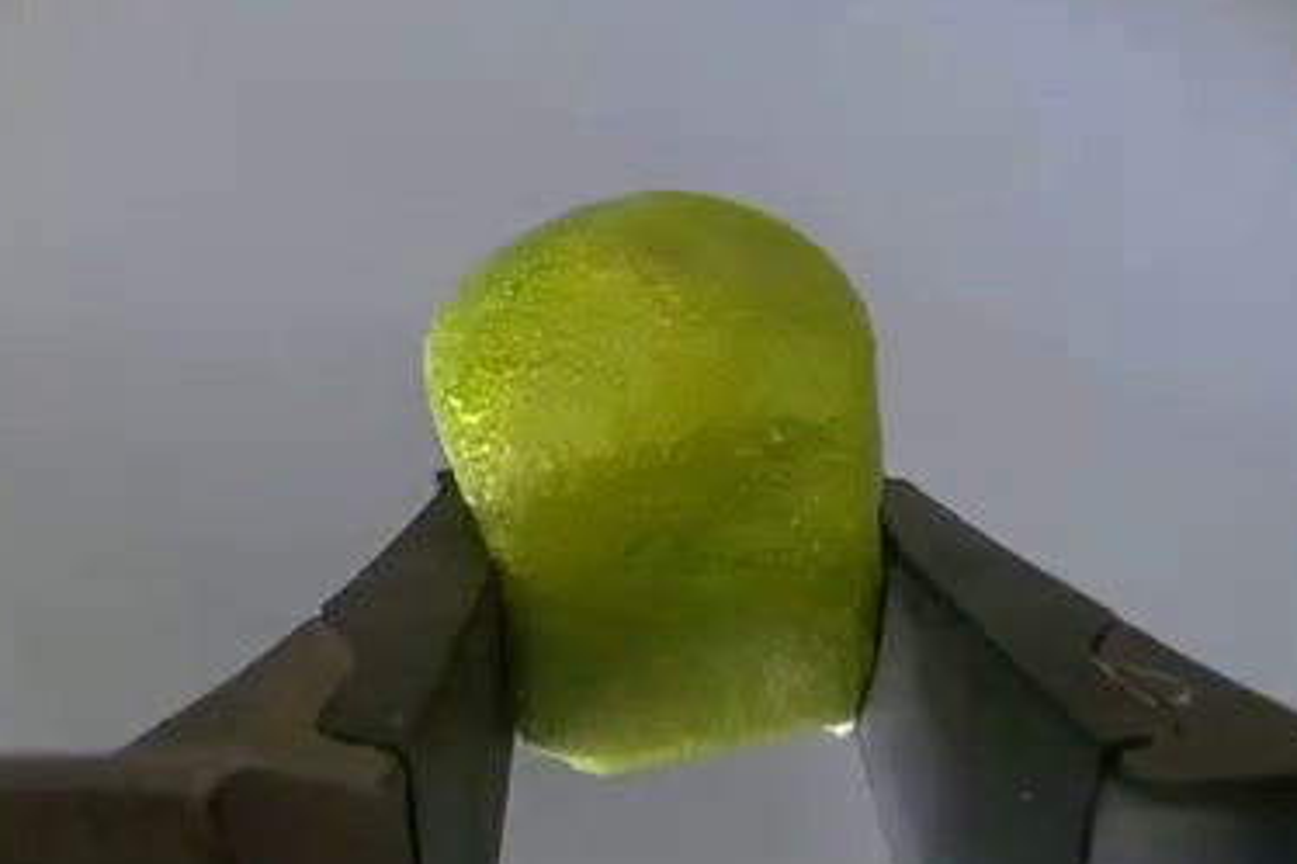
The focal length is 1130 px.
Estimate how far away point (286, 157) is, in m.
0.244
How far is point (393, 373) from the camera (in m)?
0.237
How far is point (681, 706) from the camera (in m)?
0.092
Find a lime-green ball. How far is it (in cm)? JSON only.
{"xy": [650, 352], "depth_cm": 8.7}
